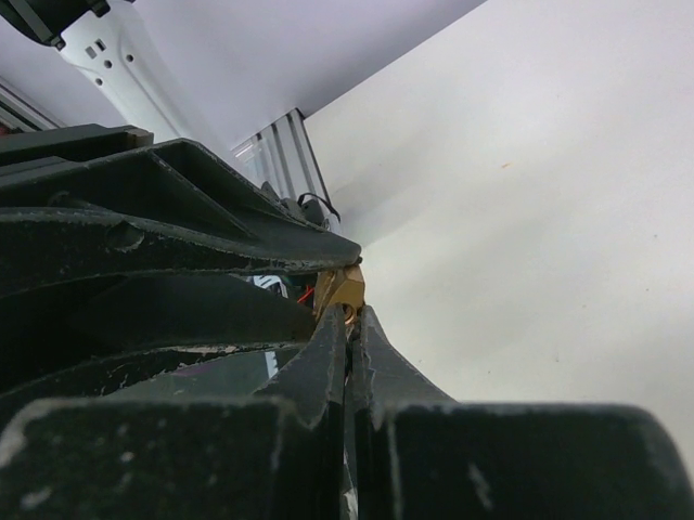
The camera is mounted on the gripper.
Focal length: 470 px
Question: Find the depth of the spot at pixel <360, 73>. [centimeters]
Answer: 74.1cm.

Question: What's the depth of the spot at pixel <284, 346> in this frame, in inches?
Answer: 6.7in.

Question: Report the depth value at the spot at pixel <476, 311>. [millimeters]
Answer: 446mm.

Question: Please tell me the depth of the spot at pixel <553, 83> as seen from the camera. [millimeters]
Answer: 528mm.

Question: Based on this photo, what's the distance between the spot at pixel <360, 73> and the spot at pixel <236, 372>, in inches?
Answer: 19.4in.

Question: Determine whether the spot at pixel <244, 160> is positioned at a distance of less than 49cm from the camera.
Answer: No.

